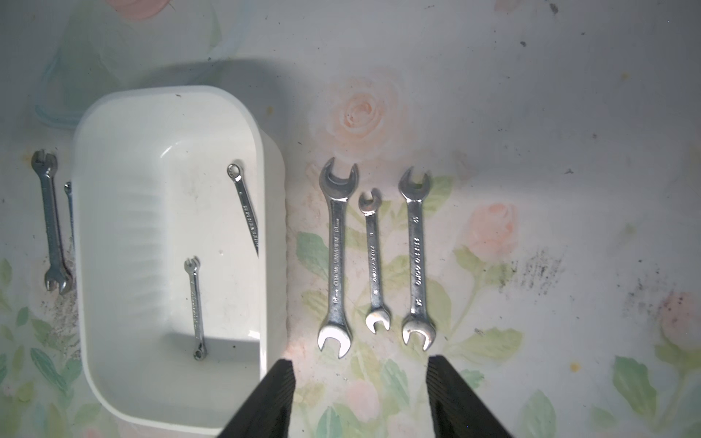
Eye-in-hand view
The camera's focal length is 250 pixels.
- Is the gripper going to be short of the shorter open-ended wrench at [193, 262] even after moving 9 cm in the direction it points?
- yep
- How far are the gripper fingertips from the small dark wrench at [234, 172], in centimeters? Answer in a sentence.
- Right now, the small dark wrench at [234, 172] is 21.8 cm from the gripper tips.
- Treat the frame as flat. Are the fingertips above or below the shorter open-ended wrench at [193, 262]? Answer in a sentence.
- The fingertips appear below the shorter open-ended wrench at [193, 262] in the frame.
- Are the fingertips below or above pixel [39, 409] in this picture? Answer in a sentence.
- The fingertips appear above pixel [39, 409] in the picture.
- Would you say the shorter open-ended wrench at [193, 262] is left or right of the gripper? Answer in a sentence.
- Horizontally, the shorter open-ended wrench at [193, 262] is offset from the gripper to the left.
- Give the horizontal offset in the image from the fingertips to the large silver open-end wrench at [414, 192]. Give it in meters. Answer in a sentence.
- The lateral offset of the large silver open-end wrench at [414, 192] from the gripper fingertips is 0.055 m to the right.
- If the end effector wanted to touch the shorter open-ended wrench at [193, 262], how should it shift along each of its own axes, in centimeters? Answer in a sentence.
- In the gripper frame, the offset from the fingertips to the shorter open-ended wrench at [193, 262] is 16.4 cm to the left, 5.8 cm down and 14.6 cm forward.
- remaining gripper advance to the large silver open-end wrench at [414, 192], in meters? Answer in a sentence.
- The approach depth from the fingertips to the large silver open-end wrench at [414, 192] is about 0.147 m.
